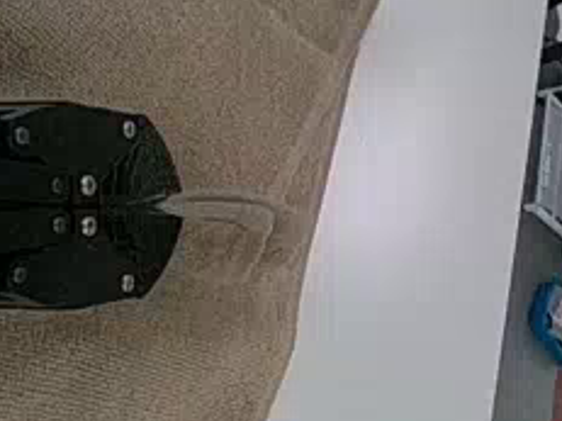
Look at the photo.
quick q: the spot at x=560, y=249 farther from cam than the spot at x=465, y=407?
Answer: Yes
quick q: the spot at x=113, y=13 farther from cam than the spot at x=405, y=288?
Answer: No
quick q: the spot at x=558, y=417 farther from cam than the spot at x=322, y=139?
Answer: Yes
Between the spot at x=560, y=249 and the spot at x=322, y=139, what's the distance? [cm] Tell me briefly.
Answer: I get 204.4 cm.
Estimate the camera's range to the spot at x=142, y=361. [cm] Tell me briefly.
Answer: I'd estimate 23.1 cm.
what's the real distance the spot at x=465, y=407 to the spot at x=142, y=361
[cm] Tell me briefly.
Answer: They're about 22.8 cm apart.
How far is the spot at x=558, y=417 away from the spot at x=405, y=288? [cm] Tell me briefly.
Answer: Around 191.0 cm, point to point.
